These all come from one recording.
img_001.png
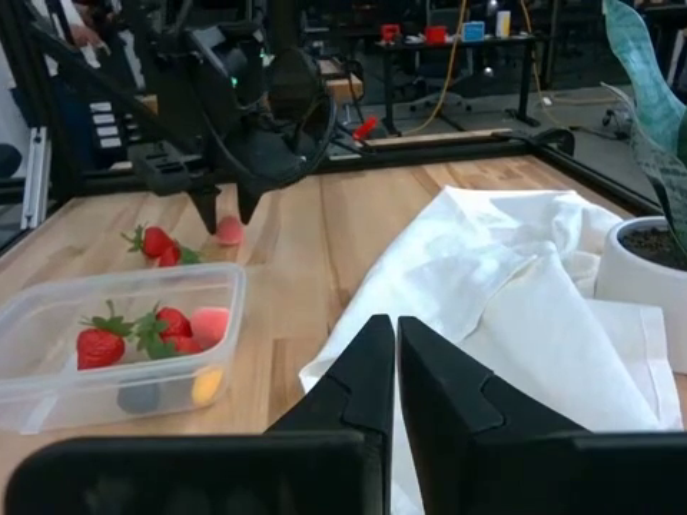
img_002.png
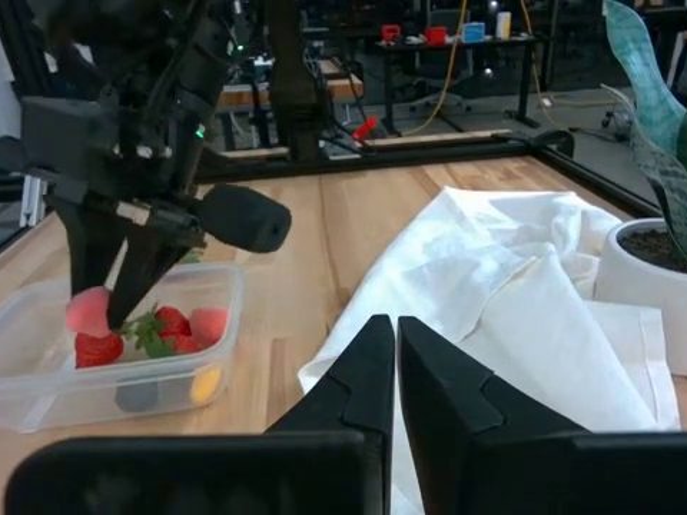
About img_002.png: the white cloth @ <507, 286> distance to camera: 34 cm
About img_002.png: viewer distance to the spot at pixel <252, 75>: 172 cm
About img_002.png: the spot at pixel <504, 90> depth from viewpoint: 441 cm
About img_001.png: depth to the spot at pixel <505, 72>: 431 cm
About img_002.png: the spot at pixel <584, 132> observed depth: 377 cm
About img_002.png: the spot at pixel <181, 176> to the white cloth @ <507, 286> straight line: 24 cm
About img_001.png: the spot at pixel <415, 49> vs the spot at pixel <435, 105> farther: The spot at pixel <435, 105>
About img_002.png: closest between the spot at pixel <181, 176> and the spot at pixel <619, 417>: The spot at pixel <619, 417>
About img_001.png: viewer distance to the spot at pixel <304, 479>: 4 cm
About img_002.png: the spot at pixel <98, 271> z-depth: 30 cm
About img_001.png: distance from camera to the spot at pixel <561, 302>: 29 cm
